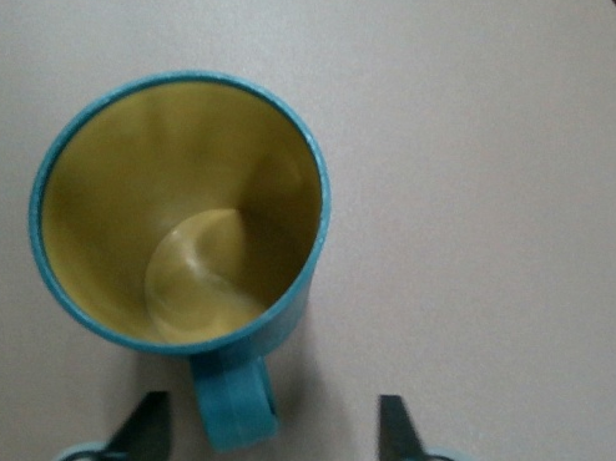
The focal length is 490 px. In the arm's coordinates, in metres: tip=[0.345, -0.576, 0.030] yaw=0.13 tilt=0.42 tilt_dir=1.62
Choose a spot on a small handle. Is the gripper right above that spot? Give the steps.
Small handle: at (235, 404)
Going straight down, the gripper lands at: (274, 430)
Gap right in the picture ≈ -0.008 m
Gap up in the picture ≈ 0.007 m
Picture right, in the arm's axes = (cos(yaw), sin(yaw)) = (cos(0.13), sin(0.13)) = (0.992, 0.130)
Picture up, in the arm's axes = (-sin(yaw), cos(yaw)) = (-0.130, 0.992)
Move = gap right × picture right + gap up × picture up = -0.008 × (0.992, 0.130) + 0.007 × (-0.130, 0.992) = (-0.009, 0.006) m
Goal = tip + move = (0.345, -0.576) + (-0.009, 0.006) = (0.336, -0.570) m
Length of the move = √((-0.009)² + 0.006²) = 0.011 m
Lined up (within 0.02 m)? 0.011 < 0.02, so yes
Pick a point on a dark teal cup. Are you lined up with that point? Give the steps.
Dark teal cup: at (183, 212)
Going straight down, the gripper lands at: (274, 430)
Gap right in the picture ≈ -0.041 m
Gap up in the picture ≈ 0.091 m
Picture right, in the arm's axes = (cos(yaw), sin(yaw)) = (cos(0.13), sin(0.13)) = (0.992, 0.130)
Picture up, in the arm's axes = (-sin(yaw), cos(yaw)) = (-0.130, 0.992)
Move = gap right × picture right + gap up × picture up = -0.041 × (0.992, 0.130) + 0.091 × (-0.130, 0.992) = (-0.053, 0.085) m
Goal = tip + move = (0.345, -0.576) + (-0.053, 0.085) = (0.292, -0.491) m
Length of the move = √((-0.053)² + 0.085²) = 0.100 m
Lined up (within 0.02 m)? 0.100 ≥ 0.02, so no
